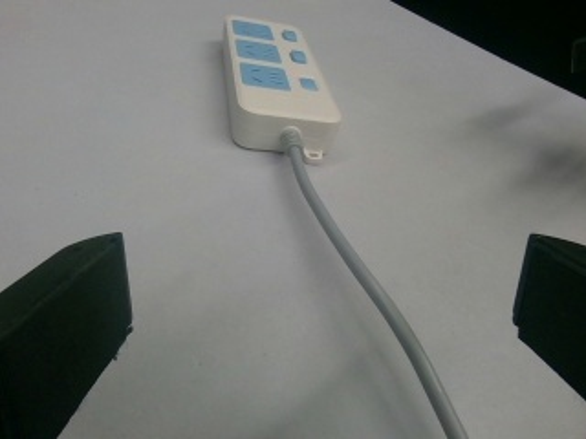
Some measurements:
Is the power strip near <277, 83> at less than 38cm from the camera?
Yes.

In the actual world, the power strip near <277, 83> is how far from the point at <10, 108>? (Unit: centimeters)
17.1cm.

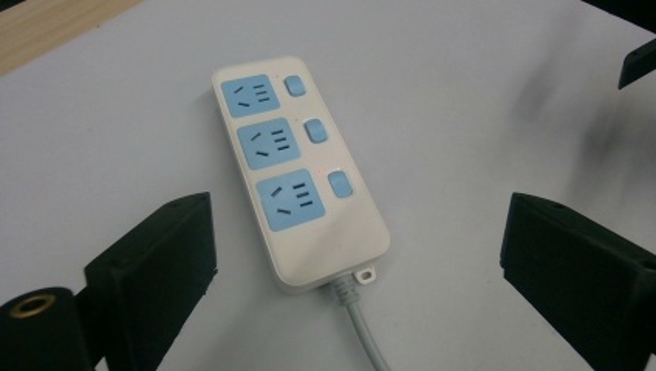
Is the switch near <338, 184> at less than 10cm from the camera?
No.

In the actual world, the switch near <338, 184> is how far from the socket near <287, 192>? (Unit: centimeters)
3.3cm.

